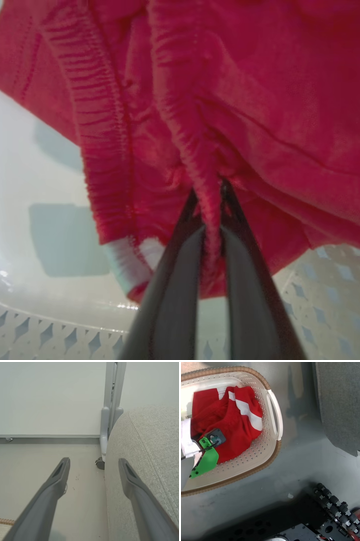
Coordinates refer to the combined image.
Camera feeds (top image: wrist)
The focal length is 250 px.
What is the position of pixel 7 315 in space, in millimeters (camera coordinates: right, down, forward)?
(-85, 67, 128)

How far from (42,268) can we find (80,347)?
4.7 cm

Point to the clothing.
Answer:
[285,100]

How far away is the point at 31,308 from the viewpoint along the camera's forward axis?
0.14m

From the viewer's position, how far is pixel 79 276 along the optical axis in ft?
0.50

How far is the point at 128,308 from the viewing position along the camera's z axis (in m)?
0.15

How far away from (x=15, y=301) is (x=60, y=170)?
7.2 cm

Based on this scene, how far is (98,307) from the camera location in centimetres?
15.1

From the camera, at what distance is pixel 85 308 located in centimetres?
14.9

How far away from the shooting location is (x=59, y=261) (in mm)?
149

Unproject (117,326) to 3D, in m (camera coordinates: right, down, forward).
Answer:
(-0.035, 0.085, 0.146)

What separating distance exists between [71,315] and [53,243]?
42 mm

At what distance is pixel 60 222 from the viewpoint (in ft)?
0.47

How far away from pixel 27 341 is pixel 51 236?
51 millimetres

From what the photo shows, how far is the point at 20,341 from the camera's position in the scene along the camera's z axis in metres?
0.12
